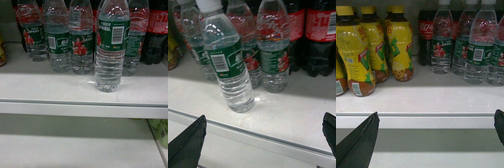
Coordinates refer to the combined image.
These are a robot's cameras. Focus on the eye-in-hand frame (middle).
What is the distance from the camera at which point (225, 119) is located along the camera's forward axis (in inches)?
12.14

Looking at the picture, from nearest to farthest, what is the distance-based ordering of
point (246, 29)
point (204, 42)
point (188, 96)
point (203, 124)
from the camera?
point (203, 124) → point (204, 42) → point (246, 29) → point (188, 96)

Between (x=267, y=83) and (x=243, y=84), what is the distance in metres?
0.084

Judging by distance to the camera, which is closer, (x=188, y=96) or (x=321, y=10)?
(x=321, y=10)

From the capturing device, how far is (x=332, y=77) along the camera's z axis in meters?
0.351

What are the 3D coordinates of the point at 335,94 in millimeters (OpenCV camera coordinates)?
(187, 25, 313)

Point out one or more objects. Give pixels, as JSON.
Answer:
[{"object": "water", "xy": [227, 66]}]

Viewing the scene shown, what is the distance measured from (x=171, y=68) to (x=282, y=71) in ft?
1.371

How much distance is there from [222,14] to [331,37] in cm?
21.3

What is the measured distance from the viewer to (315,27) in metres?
0.278

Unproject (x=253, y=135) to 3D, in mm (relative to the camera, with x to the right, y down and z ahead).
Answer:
(3, 104, 279)

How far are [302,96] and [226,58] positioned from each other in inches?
7.86

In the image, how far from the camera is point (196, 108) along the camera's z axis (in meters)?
0.347

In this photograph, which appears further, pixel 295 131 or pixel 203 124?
pixel 295 131

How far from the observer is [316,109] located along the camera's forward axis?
29.2 centimetres

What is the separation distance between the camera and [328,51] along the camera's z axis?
30.4cm

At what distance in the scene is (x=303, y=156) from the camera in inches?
9.75

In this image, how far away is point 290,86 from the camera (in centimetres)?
35.0
